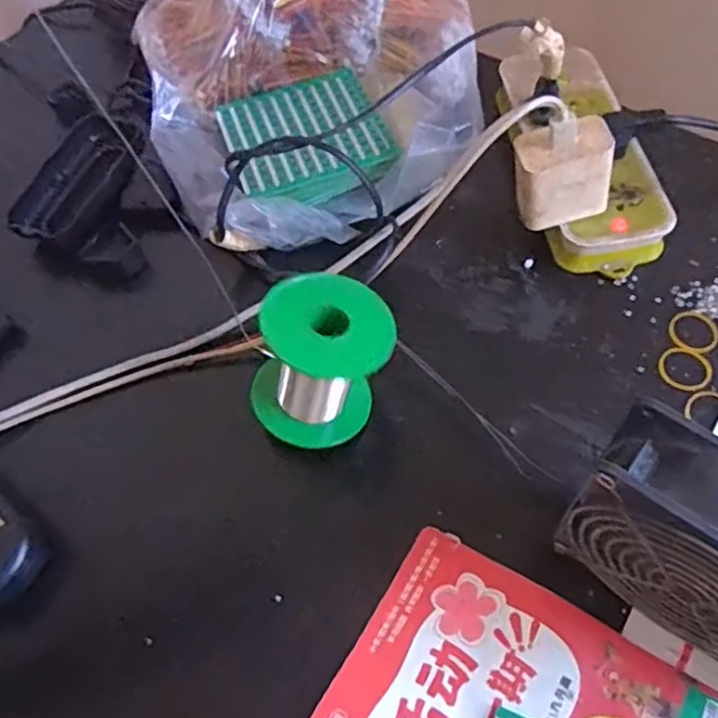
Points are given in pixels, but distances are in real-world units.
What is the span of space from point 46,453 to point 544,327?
1.020 feet

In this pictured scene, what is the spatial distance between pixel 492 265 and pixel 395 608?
23.1cm

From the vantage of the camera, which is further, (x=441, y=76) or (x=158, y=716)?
(x=441, y=76)

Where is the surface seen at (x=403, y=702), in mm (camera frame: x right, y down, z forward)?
(22, 165, 317)

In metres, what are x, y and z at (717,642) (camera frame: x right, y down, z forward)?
(0.164, 0.129, 0.289)

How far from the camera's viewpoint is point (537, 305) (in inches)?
16.77

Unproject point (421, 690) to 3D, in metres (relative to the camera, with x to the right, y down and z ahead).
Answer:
(0.031, 0.161, 0.320)

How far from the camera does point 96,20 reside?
2.044 feet

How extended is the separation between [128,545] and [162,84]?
30.7cm

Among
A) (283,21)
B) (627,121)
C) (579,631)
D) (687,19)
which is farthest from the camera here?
(687,19)

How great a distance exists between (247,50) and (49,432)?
0.930 feet

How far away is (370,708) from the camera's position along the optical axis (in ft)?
1.035

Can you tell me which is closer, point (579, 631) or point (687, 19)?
point (579, 631)

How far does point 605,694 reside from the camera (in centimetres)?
31.0

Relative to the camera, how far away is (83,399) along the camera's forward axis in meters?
0.412

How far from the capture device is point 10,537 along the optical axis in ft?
1.144

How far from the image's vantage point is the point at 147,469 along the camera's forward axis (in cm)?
38.0

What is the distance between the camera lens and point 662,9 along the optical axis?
2.985 feet

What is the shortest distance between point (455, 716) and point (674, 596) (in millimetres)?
118

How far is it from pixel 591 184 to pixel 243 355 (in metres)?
0.238

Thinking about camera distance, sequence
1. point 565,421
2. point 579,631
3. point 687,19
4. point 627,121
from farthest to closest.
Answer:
point 687,19 > point 627,121 > point 565,421 > point 579,631

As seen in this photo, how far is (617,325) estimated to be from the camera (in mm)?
416

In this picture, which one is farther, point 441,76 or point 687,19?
point 687,19
